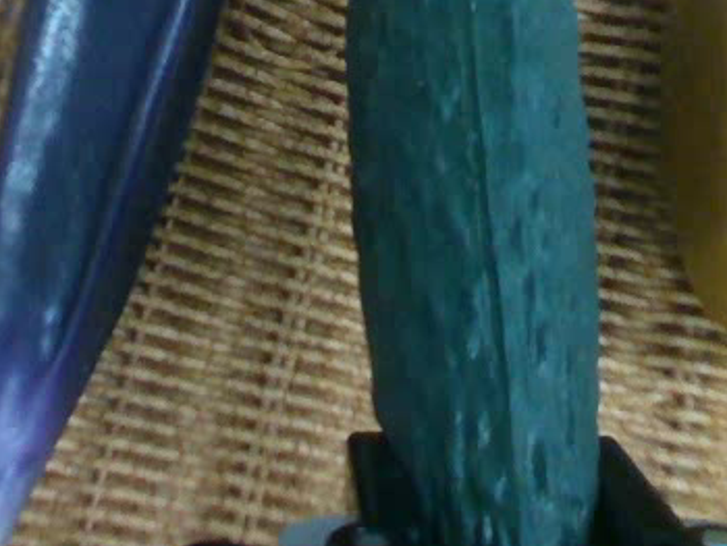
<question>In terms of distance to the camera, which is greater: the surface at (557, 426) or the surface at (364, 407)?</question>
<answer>the surface at (364, 407)</answer>
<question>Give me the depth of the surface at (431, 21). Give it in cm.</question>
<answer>around 15.6cm</answer>
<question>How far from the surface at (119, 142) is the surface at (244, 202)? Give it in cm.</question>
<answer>around 4.0cm</answer>
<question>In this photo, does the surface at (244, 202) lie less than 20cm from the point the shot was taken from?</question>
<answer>no</answer>
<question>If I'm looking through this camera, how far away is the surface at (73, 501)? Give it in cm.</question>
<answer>around 27.0cm</answer>
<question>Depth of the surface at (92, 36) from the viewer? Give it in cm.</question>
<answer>around 24.7cm</answer>
